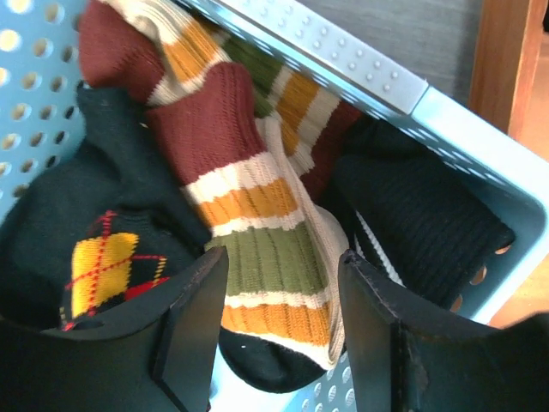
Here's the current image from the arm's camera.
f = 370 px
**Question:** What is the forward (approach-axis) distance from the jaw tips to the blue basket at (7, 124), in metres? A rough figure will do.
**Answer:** I'd say 0.05 metres.

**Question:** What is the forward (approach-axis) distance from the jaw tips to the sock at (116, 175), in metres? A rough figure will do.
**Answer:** I'd say 0.05 metres.

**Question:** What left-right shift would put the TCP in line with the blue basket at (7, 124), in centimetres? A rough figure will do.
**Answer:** From here, 12 centimetres to the left.

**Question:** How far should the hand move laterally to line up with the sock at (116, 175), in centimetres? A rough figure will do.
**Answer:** Maybe 8 centimetres to the left.

